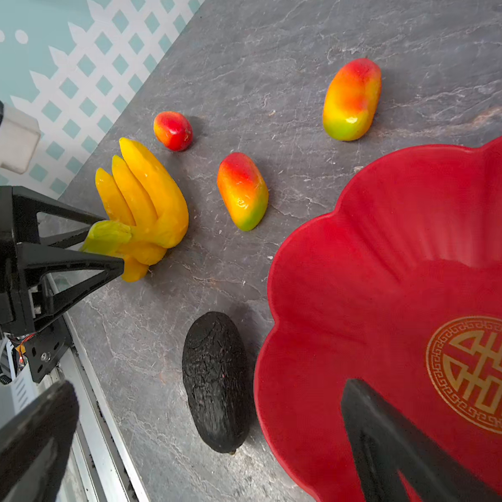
Wiping the photo from its right edge toward its left edge, which gets reached sooner, the mango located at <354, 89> or the avocado?
the mango

If the photo is trimmed a little at a time from the bottom, which of the mango or the avocado gets cut off first?
the avocado

If the mango were slid left in the camera's view with the gripper held still, would the two get closer?
yes

To get the red fruit bowl located at <443, 291> out of the picture by the longest sideways route, do I slide it left or right?
left

